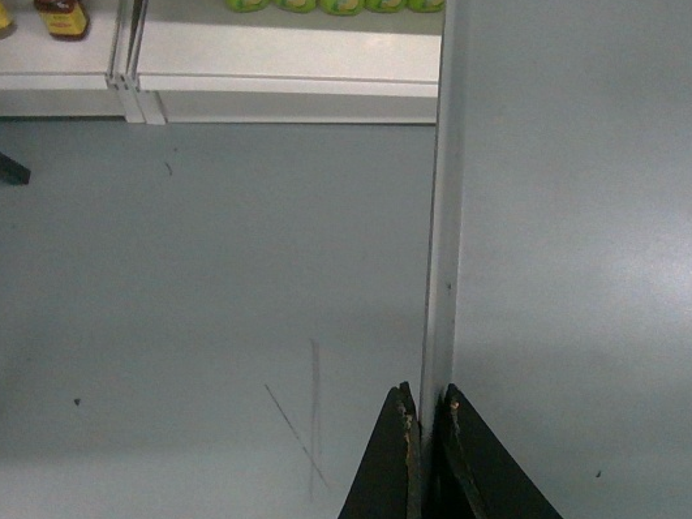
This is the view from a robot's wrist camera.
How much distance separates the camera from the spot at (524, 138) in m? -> about 0.11 m
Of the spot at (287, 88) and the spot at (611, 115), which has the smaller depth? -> the spot at (611, 115)
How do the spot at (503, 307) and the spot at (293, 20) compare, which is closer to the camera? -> the spot at (503, 307)
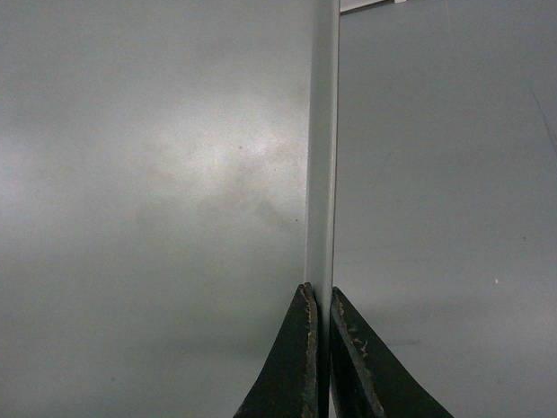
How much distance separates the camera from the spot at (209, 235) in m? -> about 0.12 m
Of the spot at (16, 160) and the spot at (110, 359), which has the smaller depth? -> the spot at (110, 359)
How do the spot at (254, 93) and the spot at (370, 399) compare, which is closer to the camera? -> the spot at (370, 399)
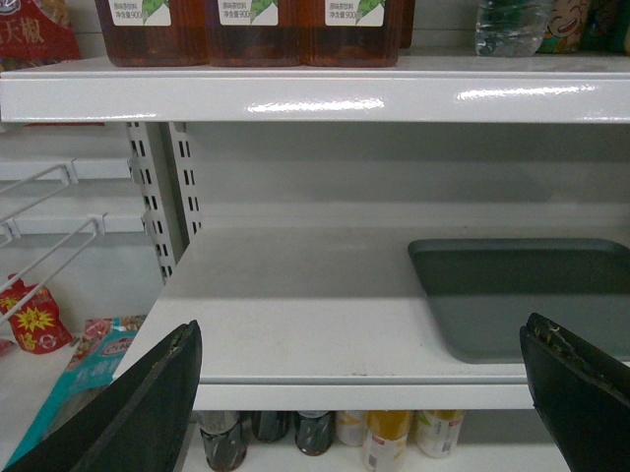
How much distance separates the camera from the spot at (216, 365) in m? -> about 0.43 m
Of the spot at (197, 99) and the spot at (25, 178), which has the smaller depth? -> the spot at (197, 99)
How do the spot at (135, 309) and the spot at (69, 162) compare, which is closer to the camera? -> the spot at (69, 162)
